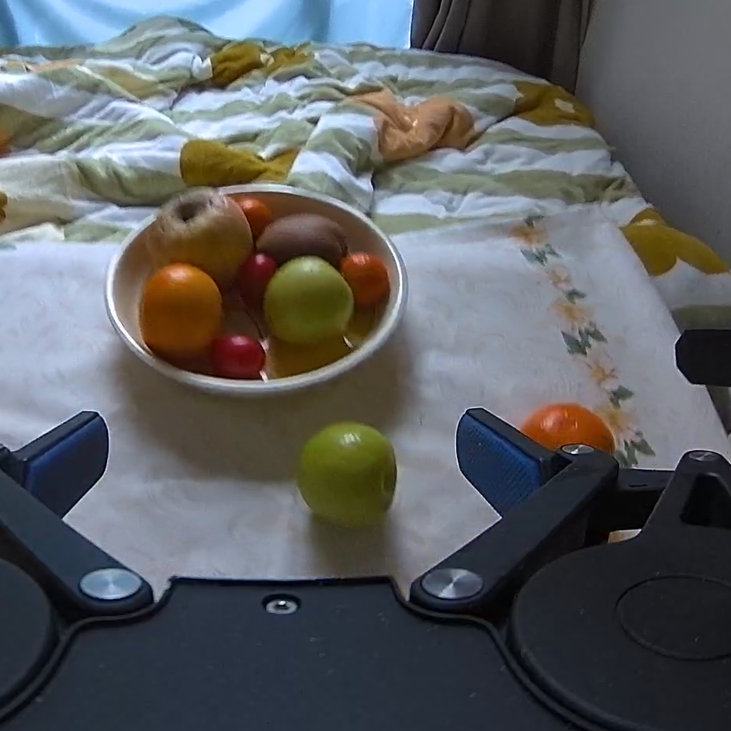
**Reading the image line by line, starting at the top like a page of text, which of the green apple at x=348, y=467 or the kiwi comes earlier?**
the kiwi

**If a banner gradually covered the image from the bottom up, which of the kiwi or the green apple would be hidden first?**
the green apple

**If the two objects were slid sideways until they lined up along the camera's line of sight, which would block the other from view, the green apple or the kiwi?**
the green apple

